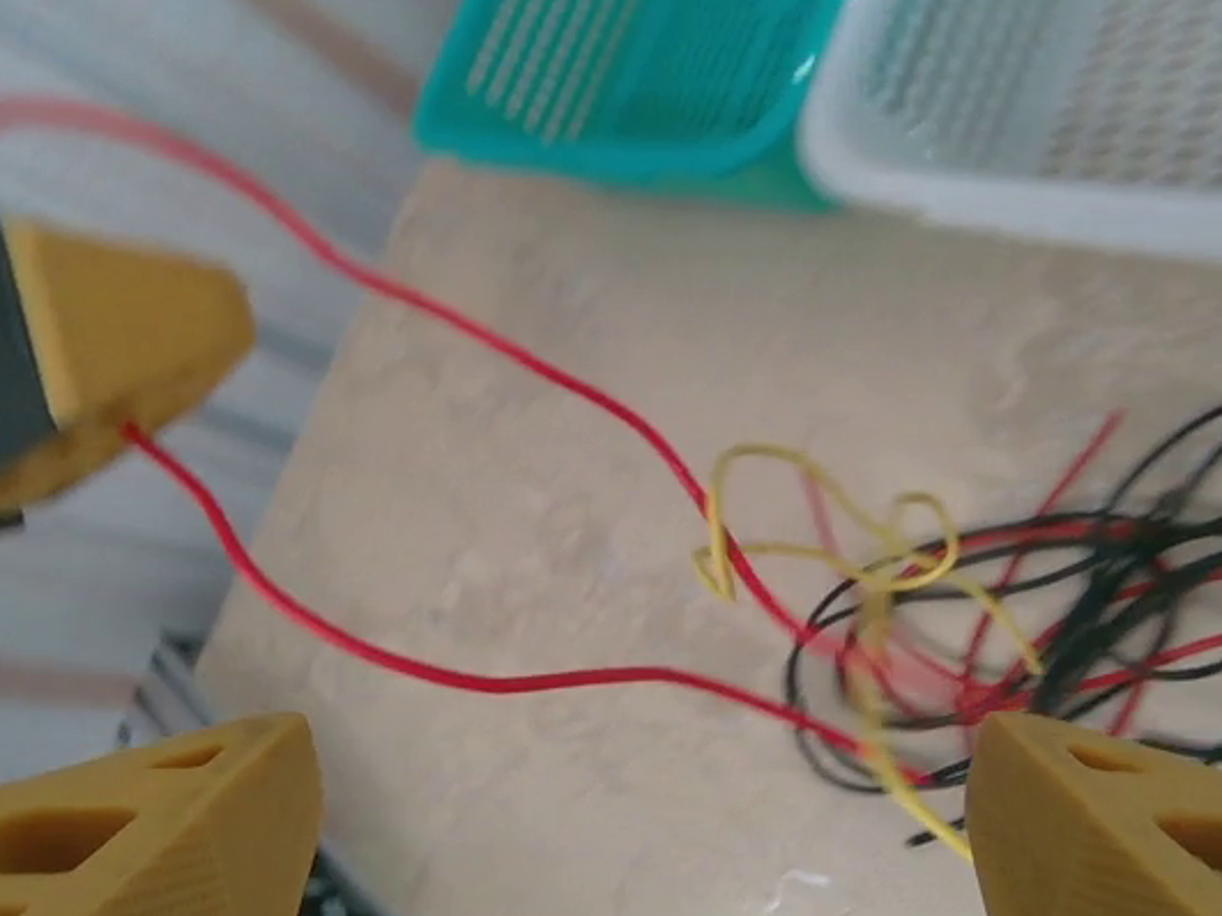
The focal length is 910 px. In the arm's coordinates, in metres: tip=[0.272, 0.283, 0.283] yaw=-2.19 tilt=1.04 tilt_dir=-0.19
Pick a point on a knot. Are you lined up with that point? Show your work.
Knot: at (875, 583)
Where the gripper would land if lowered vertically: (1137, 818)
Error right in the picture: about -0.076 m
Error up in the picture: about 0.088 m
Picture right, in the arm's axes = (cos(yaw), sin(yaw)) = (cos(-2.19), sin(-2.19)) = (-0.580, -0.814)
Picture up, in the arm's axes = (-sin(yaw), cos(yaw)) = (0.814, -0.580)
Move = error right * picture right + error up * picture up = -0.076 * (-0.580, -0.814) + 0.088 * (0.814, -0.580) = (0.116, 0.011) m
Goal = tip + move = (0.272, 0.283) + (0.116, 0.011) = (0.388, 0.294) m
Length of the move = sqrt(0.116^2 + 0.011^2) = 0.117 m
Lined up (within 0.02 m)? 0.117 >= 0.02, so no
